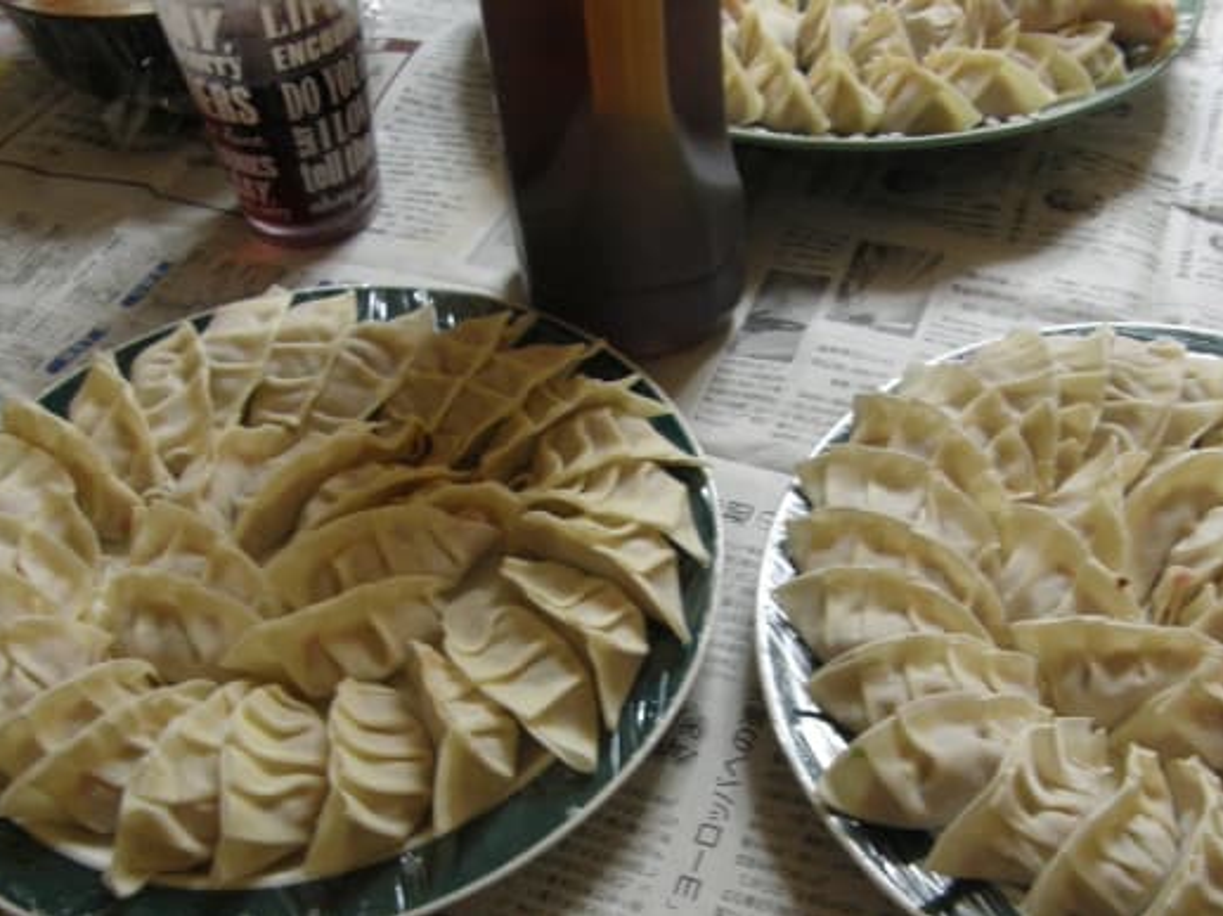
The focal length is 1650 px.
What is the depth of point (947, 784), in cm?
50.3
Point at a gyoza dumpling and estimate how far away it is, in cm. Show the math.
Position in the image: (377, 552)
Opposite edges: (266, 573), (497, 531)
Apparent size = √((497 − 266)² + (573 − 531)²) = 235 px
True size ≈ 8.2 cm
Distance = focal length × true size / apparent size = 1650 × 8.2 / 235 = 57.6 cm
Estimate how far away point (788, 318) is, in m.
0.749
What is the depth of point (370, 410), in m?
0.626
